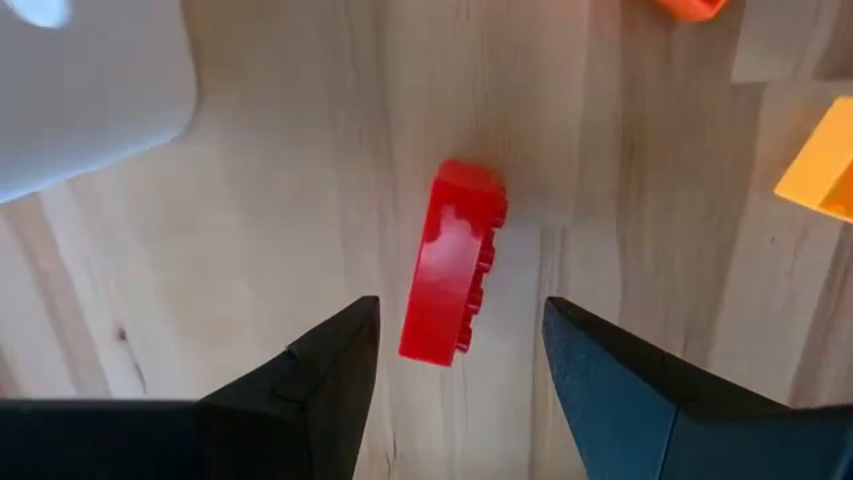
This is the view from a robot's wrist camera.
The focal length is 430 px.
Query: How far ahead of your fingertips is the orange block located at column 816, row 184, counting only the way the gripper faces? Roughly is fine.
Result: 3cm.
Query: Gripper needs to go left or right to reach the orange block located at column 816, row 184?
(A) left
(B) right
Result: (B) right
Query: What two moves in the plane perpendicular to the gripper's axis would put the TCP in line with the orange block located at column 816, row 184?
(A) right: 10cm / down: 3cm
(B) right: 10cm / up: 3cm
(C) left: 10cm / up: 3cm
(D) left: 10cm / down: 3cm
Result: (B) right: 10cm / up: 3cm
